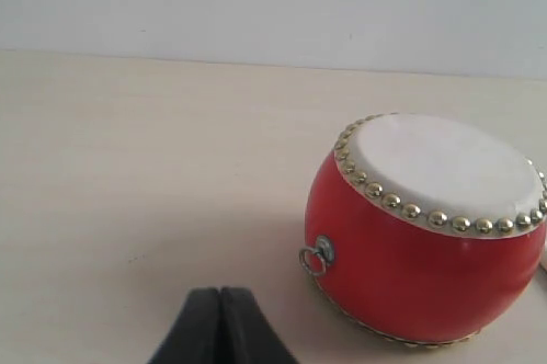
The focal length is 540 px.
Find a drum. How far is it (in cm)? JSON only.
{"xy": [426, 211], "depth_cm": 28.0}
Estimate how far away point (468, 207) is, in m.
0.28
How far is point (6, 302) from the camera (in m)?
0.34
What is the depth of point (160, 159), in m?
0.48
